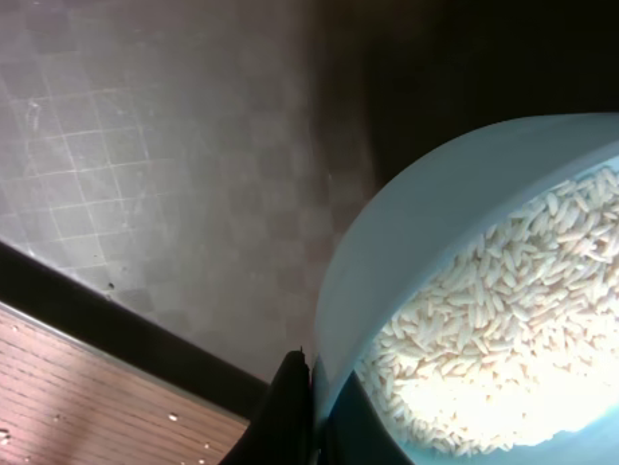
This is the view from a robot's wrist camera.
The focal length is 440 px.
can see the brown chequered serving tray: yes
